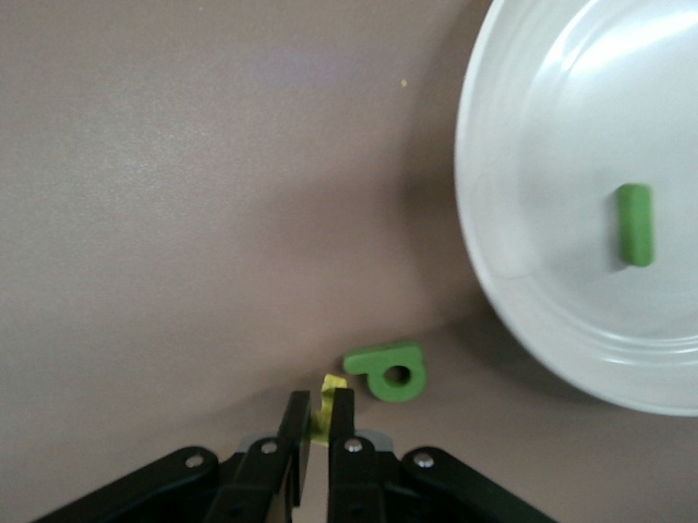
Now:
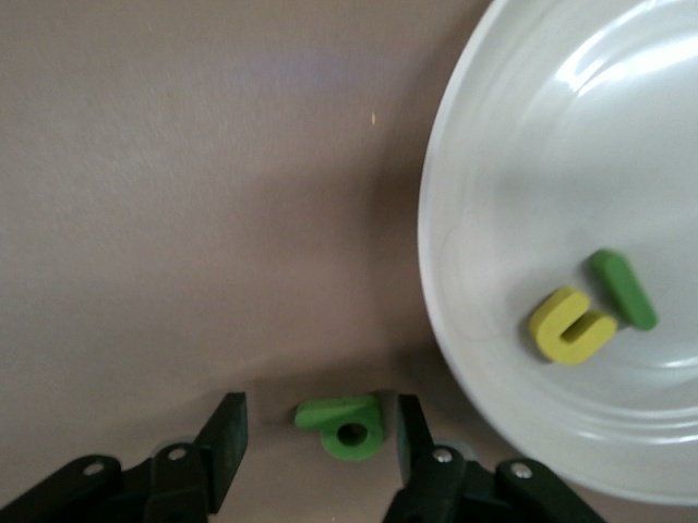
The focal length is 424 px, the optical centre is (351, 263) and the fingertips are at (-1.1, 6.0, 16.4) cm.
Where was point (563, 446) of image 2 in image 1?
[590, 369]
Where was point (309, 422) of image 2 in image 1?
[356, 367]
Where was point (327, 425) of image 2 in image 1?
[373, 370]
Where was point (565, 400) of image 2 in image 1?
[588, 333]
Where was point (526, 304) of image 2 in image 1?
[552, 252]
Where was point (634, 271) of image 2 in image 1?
[651, 204]
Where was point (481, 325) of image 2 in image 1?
[515, 268]
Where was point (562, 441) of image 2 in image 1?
[589, 366]
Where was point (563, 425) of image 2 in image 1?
[588, 353]
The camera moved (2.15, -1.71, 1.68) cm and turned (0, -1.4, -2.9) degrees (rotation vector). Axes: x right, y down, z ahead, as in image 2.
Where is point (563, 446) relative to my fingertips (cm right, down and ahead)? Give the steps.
In image 1: (590, 369)
Lens distortion: small
Corrected for the turn = (590, 369) rotated by (0, 1.4, 2.9) degrees = (598, 383)
Shift in y = 383 − 446 = -63 px
Pixels from centre = 383 − 263 = 120 px
Depth = (focal length × move down − pixels from centre × move ahead) / shift = (424 × (-1.71) − 120 × 1.68) / (-63) = (-725.04 − 201.6) / (-63) = -926.64 / (-63) = 14.7 cm
Right of the camera = (x − centre x) × depth / focal length = (563 − 351) × 14.7 / 424 = 7.3 cm
Down from the camera = (y − centre y) × depth / focal length = (446 − 263) × 14.7 / 424 = 6.3 cm
From the fingertips = (right, down, depth) − fingertips = (7.3, 6.3, 14.7) − (-1.1, 6.0, 16.4) = (8.4, 0.3, -1.7) cm
Between the fingers? no
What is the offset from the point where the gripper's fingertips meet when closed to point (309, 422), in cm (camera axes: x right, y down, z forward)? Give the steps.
In image 1: (356, 367)
Lens distortion: small
Corrected for the turn = (356, 367) rotated by (0, 1.4, 2.9) degrees = (361, 367)
Shift in y = 367 − 422 = -55 px
Pixels from centre = 367 − 263 = 104 px
Depth = (focal length × move down − pixels from centre × move ahead) / shift = (424 × (-1.71) − 104 × 1.68) / (-55) = (-725.04 − 174.72) / (-55) = -899.76 / (-55) = 16.4 cm
Right of the camera = (x − centre x) × depth / focal length = (309 − 351) × 16.4 / 424 = -1.6 cm
Down from the camera = (y − centre y) × depth / focal length = (422 − 263) × 16.4 / 424 = 6.1 cm
From the fingertips = (right, down, depth) − fingertips = (-1.6, 6.1, 16.4) − (-1.1, 6.0, 16.4) = (-0.5, 0.1, 0.0) cm
Between the fingers? yes
